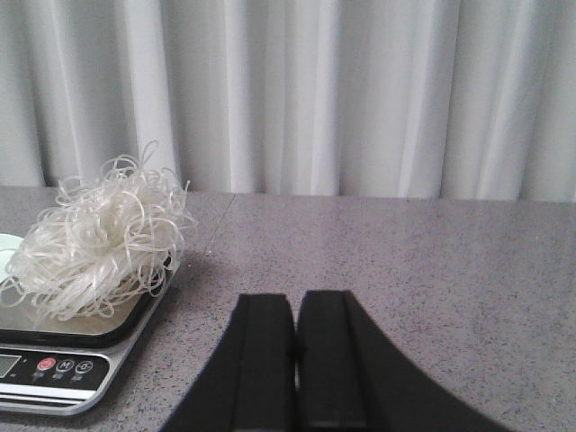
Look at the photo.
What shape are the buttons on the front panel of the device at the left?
The buttons are round.
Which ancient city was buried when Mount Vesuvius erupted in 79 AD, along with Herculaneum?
The Roman city of Pompeii was buried in that eruption.
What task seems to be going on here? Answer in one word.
Weighing
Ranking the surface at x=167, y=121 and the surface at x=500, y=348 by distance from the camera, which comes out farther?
the surface at x=167, y=121
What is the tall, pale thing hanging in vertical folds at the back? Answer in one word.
Curtain
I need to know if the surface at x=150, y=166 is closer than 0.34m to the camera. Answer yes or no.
no
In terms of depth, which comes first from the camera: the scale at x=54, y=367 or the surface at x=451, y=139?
the scale at x=54, y=367
